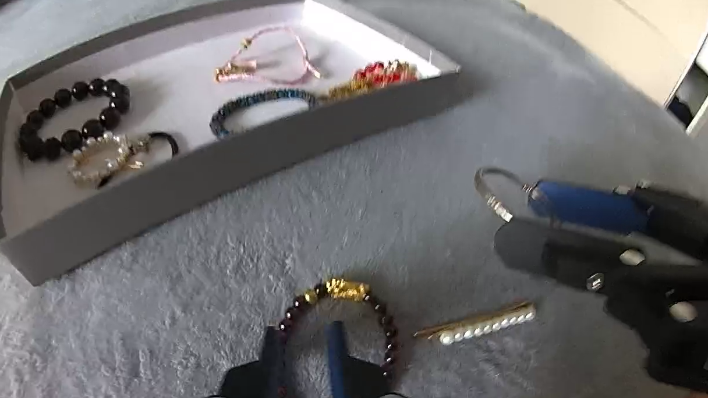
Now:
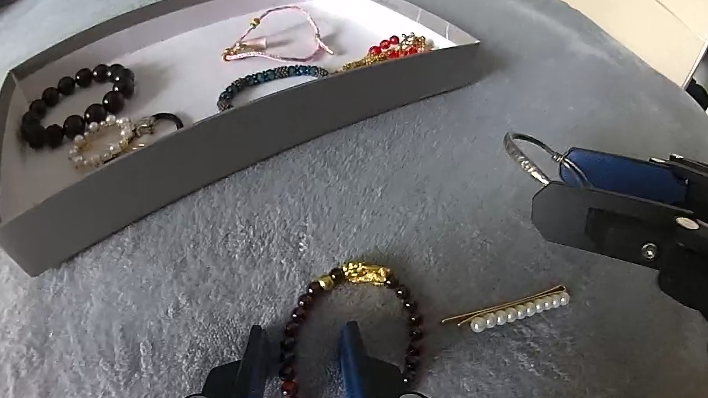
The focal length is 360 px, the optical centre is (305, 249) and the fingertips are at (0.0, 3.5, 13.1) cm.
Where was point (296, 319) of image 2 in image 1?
[284, 329]
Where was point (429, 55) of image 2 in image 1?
[411, 85]
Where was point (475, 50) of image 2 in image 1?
[456, 77]
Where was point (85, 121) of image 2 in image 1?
[82, 136]
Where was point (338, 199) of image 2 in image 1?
[322, 220]
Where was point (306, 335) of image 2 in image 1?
[293, 344]
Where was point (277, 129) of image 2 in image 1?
[266, 155]
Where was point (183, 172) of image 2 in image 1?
[180, 193]
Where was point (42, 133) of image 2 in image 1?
[40, 145]
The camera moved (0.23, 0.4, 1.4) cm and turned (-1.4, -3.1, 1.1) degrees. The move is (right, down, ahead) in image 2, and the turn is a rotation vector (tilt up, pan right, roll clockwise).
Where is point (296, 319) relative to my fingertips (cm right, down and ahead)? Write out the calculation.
In image 1: (284, 329)
Lens distortion: small
With the camera's turn undone = (284, 329) rotated by (1.4, 3.1, -1.1) degrees = (305, 320)
Shift in x = 305 - 296 = 9 px, too small to triangulate
Depth by eye: about 12.5 cm
Right of the camera = (x - centre x) * depth / focal length = (296 - 305) * 12.5 / 360 = -0.3 cm
Down from the camera = (y - centre y) * depth / focal length = (319 - 249) * 12.5 / 360 = 2.4 cm
From the fingertips = (right, down, depth) - fingertips = (-0.3, 2.4, 12.5) - (0.0, 3.5, 13.1) = (-0.3, -1.1, -0.6) cm
Between the fingers? maybe
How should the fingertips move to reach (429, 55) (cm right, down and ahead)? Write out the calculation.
In image 1: (411, 85)
Lens distortion: too large to triangulate
Depth by eye: about 17.3 cm
Right of the camera: about 7.0 cm
Down from the camera: about -10.9 cm
From the fingertips = (right, down, depth) - fingertips = (7.0, -10.9, 17.3) - (0.0, 3.5, 13.1) = (7.0, -14.4, 4.2) cm
Between the fingers? no
